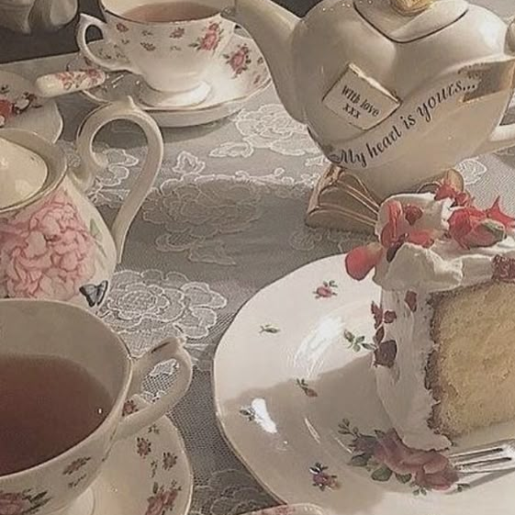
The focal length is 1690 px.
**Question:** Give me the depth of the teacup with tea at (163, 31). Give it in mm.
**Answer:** 1105

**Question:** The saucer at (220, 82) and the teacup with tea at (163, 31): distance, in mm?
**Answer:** 83

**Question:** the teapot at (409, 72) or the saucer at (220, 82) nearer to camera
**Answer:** teapot

